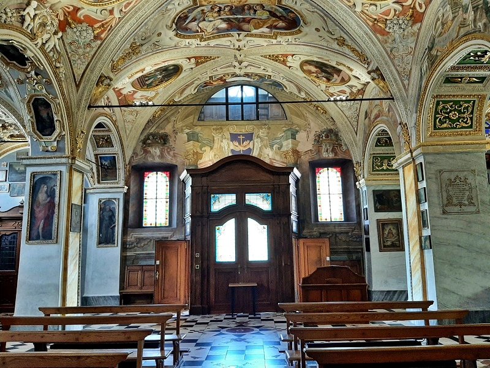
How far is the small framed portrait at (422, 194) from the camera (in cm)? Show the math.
Endpoints: (421, 187), (422, 203)
Real span ≈ 35.2 cm
Span in the image = √((422 - 421)² + (203 - 187)²) = 16 px
Focal length ≈ 430 px
Depth = focal length × real span / span in the image = 430 × 35.2 / 16 = 946.0 cm
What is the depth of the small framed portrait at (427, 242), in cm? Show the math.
Endpoints: (426, 235), (426, 250)
Real span ≈ 32.2 cm
Span in the image = 250 - 235 = 15 px
Depth = focal length × real span / span in the image = 430 × 32.2 / 15 = 923.1 cm
